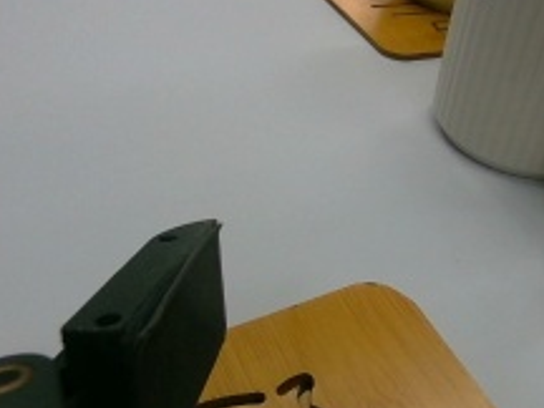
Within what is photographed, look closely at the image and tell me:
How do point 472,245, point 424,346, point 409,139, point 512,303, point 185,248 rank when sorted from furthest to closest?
point 409,139 → point 472,245 → point 512,303 → point 424,346 → point 185,248

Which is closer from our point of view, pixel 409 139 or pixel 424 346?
pixel 424 346

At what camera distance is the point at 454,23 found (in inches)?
8.71

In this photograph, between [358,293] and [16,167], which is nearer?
[358,293]

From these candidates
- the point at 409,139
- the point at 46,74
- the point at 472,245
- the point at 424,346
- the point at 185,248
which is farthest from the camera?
the point at 46,74

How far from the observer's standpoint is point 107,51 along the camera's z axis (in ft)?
0.975

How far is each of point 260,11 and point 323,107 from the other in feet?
0.374

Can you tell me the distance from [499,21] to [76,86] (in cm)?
18.9

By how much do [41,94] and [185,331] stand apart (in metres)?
0.211

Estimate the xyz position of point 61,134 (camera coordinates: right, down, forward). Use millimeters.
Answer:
(-84, -28, 240)

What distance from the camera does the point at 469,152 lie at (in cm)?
23.1

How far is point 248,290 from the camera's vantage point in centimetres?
17.9

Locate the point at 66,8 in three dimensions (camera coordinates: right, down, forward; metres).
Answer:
(-0.114, -0.110, 0.332)

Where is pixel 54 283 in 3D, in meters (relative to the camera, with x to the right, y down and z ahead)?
(-0.066, 0.025, 0.181)

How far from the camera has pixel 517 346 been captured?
0.162 meters

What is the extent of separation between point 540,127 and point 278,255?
115 mm

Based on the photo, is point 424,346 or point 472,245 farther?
point 472,245

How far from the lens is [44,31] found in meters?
0.309

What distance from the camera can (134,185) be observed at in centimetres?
21.7

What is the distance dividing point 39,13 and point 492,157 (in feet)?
0.845

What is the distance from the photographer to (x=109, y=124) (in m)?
0.246

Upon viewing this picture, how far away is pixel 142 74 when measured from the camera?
0.281 m

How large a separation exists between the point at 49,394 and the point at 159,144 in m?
0.180
